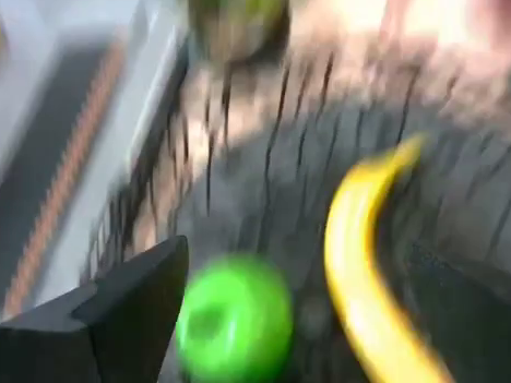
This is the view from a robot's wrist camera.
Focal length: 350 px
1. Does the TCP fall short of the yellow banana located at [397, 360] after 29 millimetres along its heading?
yes
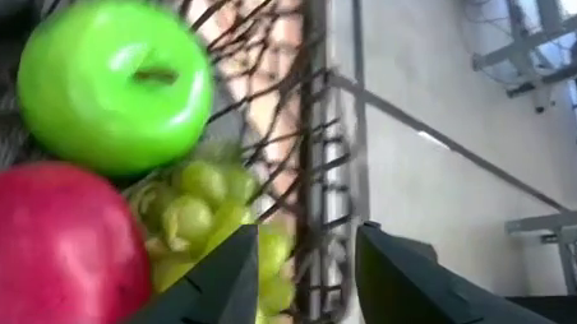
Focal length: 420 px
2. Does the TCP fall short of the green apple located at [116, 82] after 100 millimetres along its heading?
no
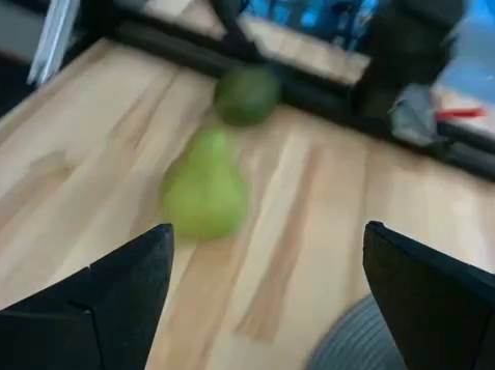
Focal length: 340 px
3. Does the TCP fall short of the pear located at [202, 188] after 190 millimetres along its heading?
no
